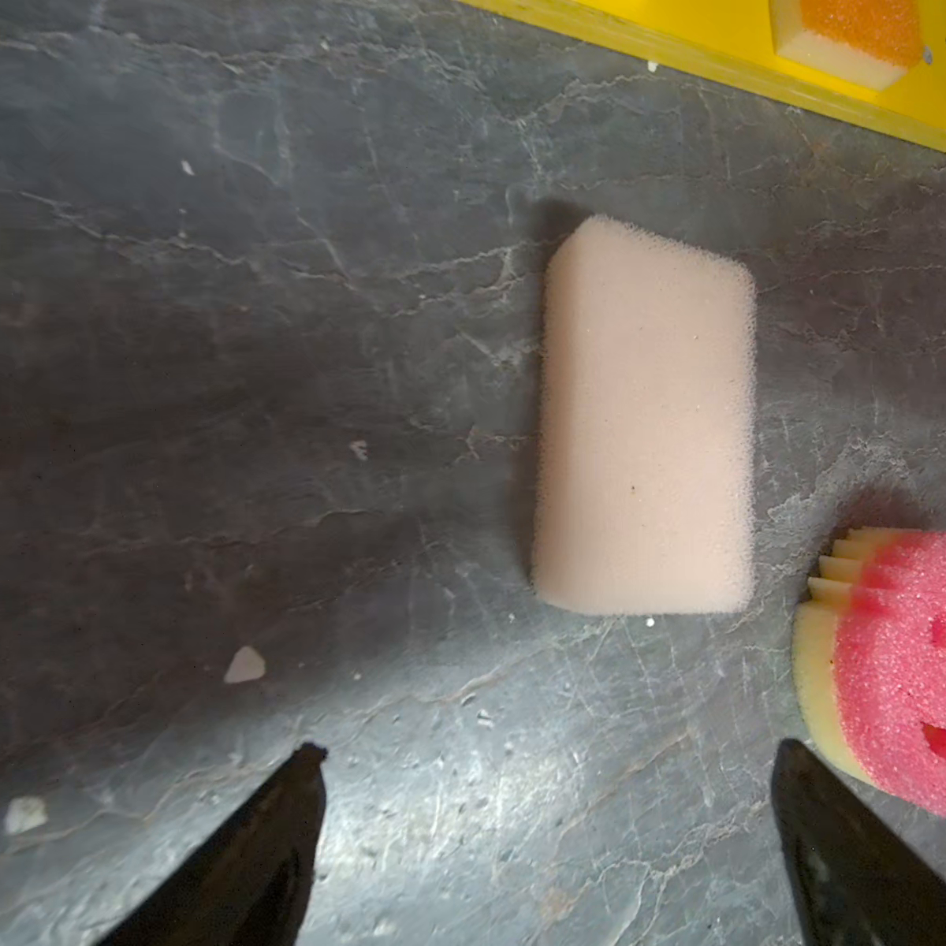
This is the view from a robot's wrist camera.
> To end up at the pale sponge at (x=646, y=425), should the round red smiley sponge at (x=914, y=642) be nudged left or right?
left
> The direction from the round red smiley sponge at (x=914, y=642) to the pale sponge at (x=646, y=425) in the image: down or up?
up
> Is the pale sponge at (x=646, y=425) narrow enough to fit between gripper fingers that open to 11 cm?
yes
